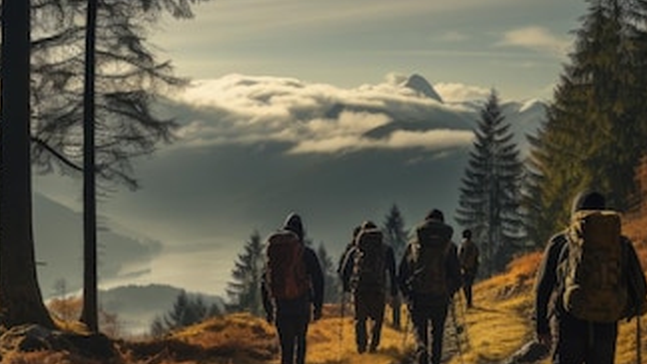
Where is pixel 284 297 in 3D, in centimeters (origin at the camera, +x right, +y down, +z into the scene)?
(-68, 200, 1205)

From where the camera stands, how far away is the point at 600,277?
7444mm

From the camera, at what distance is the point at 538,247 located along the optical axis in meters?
55.7

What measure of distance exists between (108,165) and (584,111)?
3931cm

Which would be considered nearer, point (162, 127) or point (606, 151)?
point (162, 127)

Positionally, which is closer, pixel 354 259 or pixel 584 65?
pixel 354 259

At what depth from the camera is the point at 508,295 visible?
98.3 ft

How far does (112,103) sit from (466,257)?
479 inches

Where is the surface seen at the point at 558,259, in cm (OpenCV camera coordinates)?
(262, 88, 801)

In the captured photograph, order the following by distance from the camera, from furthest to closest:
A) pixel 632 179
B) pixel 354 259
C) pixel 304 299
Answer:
1. pixel 632 179
2. pixel 354 259
3. pixel 304 299

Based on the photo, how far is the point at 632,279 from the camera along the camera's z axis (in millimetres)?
7621

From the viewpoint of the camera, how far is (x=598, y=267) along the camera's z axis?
24.5ft

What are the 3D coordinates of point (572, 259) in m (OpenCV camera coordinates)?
(2.66, 0.84, 7.70)

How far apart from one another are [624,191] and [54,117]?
3926cm

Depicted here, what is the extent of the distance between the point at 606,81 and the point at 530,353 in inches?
1495

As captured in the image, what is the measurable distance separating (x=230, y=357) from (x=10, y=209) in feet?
18.8

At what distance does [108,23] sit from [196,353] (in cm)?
865

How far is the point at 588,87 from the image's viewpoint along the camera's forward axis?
162 feet

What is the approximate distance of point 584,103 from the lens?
162 feet

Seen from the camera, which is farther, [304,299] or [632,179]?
[632,179]

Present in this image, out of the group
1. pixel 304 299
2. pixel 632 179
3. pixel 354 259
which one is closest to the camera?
pixel 304 299

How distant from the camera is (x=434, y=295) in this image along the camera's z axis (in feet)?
42.8

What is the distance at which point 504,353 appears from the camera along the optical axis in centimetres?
1582
